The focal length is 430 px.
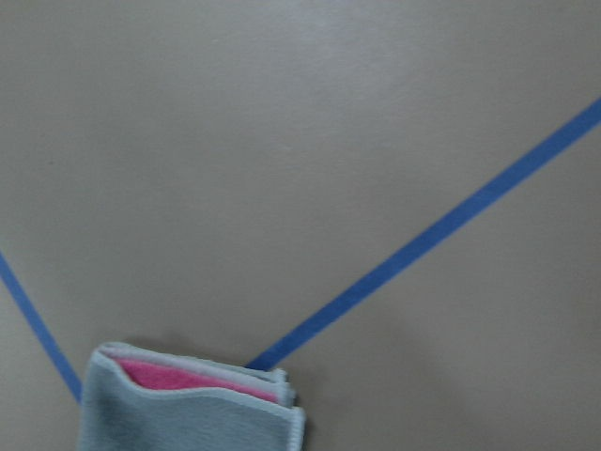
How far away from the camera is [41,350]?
286mm

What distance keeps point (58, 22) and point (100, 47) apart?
4.0 cm

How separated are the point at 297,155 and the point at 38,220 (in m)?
0.18

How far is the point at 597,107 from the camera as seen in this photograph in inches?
8.66

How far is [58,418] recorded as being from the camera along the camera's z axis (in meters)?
0.28

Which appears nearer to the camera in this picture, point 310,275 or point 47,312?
point 310,275

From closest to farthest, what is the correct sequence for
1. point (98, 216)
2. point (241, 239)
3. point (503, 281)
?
point (503, 281)
point (241, 239)
point (98, 216)

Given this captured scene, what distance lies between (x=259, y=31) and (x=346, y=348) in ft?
0.64

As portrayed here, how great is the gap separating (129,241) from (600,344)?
0.887ft

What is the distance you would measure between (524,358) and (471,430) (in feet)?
0.15

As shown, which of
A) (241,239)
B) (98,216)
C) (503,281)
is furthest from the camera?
(98,216)

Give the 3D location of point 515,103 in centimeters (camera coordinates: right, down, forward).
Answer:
(11.3, -6.4, 22.9)

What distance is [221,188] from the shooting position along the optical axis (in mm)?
264

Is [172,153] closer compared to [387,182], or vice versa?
[387,182]

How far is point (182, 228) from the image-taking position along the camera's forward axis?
268 mm

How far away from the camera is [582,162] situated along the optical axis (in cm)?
22.1

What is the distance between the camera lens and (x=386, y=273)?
0.786 feet

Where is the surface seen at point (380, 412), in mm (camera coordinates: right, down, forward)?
(44, 103, 237)

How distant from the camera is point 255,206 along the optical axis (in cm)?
25.8

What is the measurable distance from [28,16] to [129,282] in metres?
0.20

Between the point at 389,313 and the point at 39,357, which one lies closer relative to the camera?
the point at 389,313

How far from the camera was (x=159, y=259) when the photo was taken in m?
0.27

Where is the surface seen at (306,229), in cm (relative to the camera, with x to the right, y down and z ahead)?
(0.3, 0.3, 25.1)
